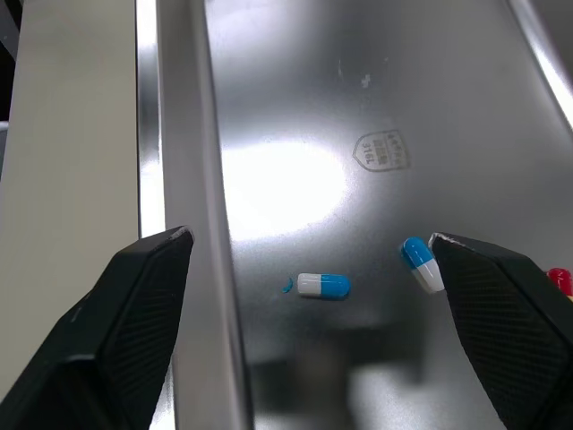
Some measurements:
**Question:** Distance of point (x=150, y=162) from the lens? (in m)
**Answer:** 0.131 meters

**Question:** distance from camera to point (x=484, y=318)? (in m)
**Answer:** 0.075 meters

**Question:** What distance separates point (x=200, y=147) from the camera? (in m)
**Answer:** 0.155 meters

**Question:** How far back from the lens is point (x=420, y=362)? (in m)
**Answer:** 0.126 meters

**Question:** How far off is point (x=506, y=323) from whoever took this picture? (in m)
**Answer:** 0.068 meters

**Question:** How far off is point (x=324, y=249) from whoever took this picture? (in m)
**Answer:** 0.142 meters

